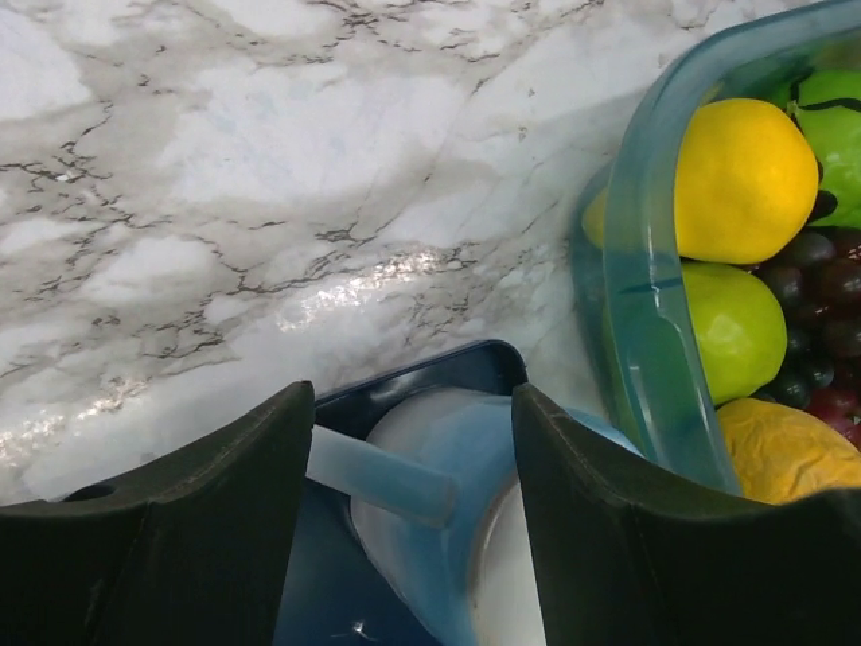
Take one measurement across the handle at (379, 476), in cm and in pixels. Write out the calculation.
Physical size: about 1.5 cm
Opposite edges: (369, 504), (389, 453)
Size in the image = sqrt((389 - 369)^2 + (504 - 453)^2) = 55 px
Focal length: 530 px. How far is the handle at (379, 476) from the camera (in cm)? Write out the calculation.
Depth = focal length * physical size / size in the image = 530 * 1.5 / 55 = 14.5 cm
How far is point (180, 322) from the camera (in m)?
0.193
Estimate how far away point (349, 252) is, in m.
0.218
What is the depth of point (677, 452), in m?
0.187
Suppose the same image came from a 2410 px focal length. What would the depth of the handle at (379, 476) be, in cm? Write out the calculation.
Depth = focal length * physical size / size in the image = 2410 * 1.5 / 55 = 65.7 cm
